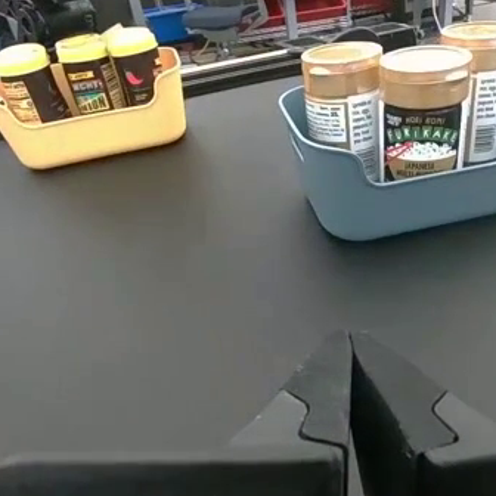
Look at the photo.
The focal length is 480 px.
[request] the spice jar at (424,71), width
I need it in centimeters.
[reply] About 5.3 cm.
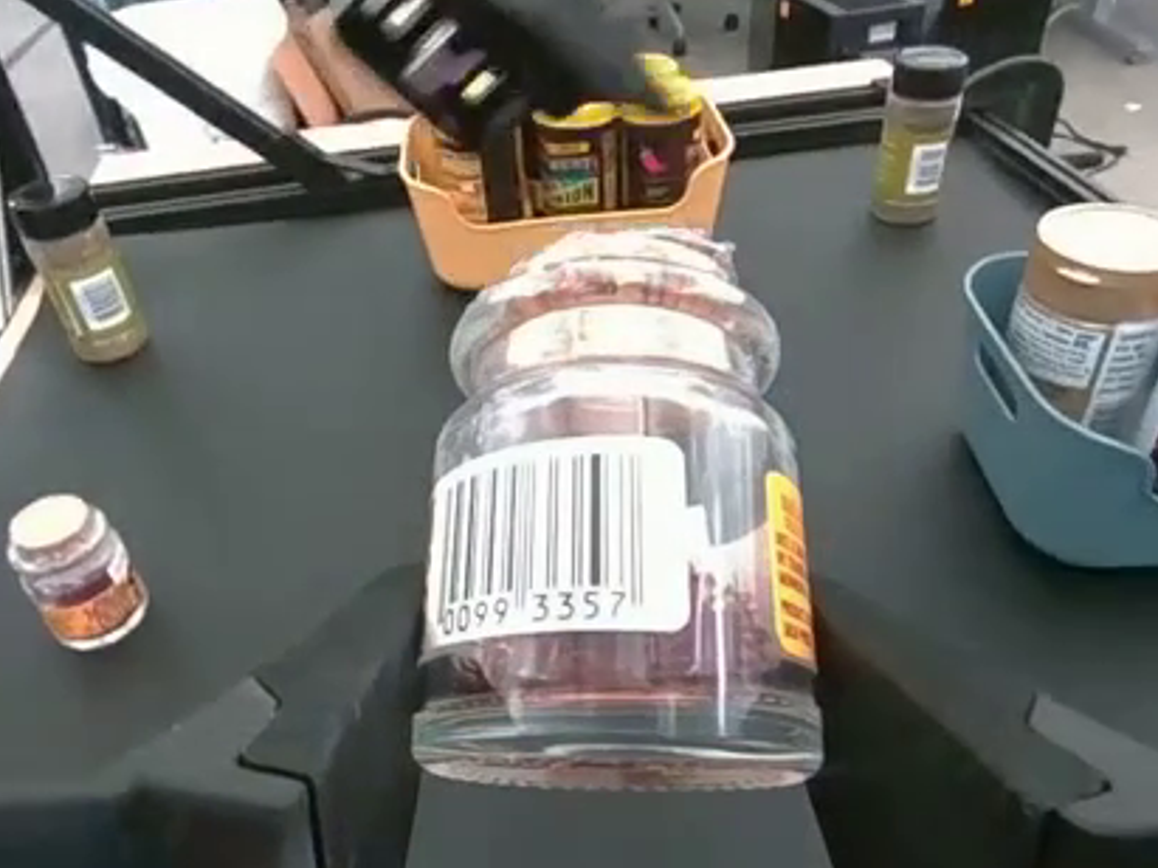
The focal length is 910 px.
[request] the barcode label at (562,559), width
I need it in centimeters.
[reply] About 1.8 cm.
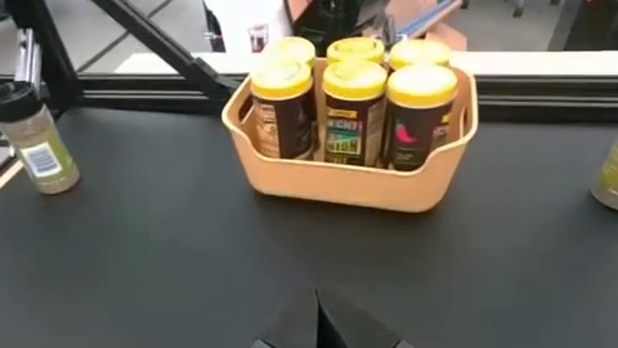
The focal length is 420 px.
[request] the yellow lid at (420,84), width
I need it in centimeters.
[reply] About 4.7 cm.
